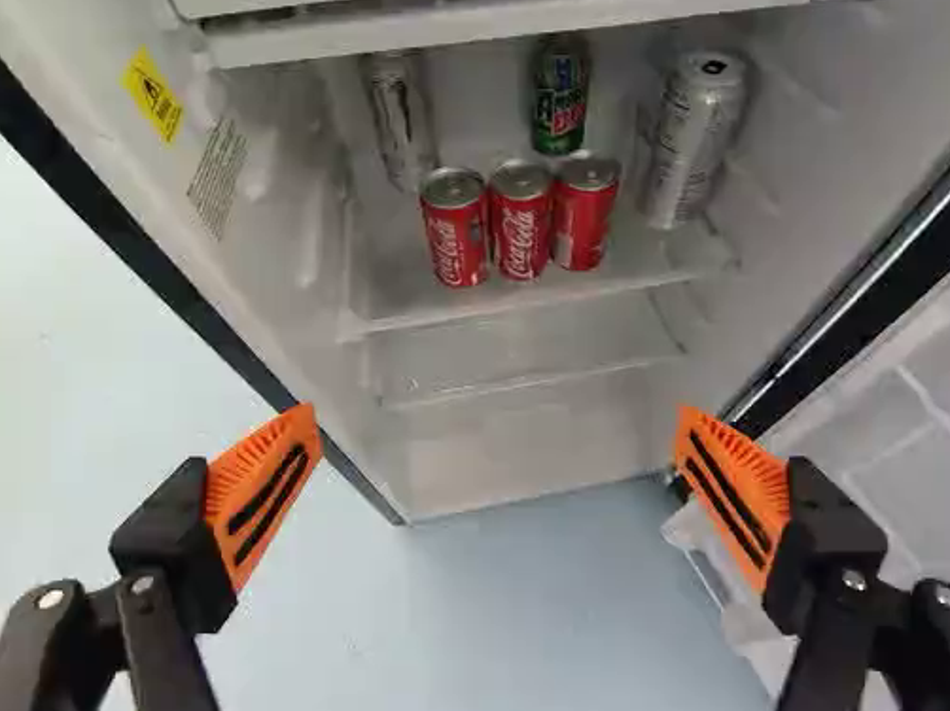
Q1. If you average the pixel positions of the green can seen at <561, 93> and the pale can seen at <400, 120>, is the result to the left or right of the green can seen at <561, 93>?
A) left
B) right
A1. A

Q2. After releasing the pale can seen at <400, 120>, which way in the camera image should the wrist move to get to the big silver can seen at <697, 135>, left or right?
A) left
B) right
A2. B

